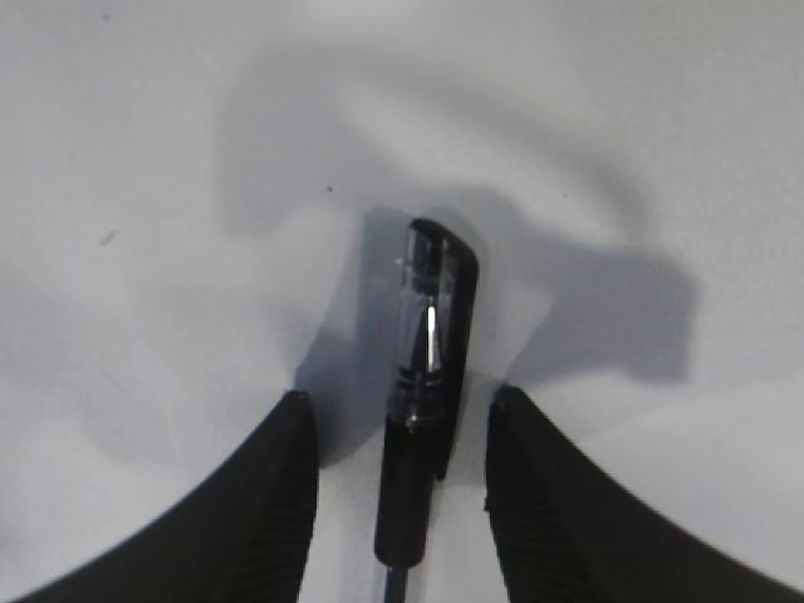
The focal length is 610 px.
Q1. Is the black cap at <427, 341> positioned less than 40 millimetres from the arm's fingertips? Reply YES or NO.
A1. YES

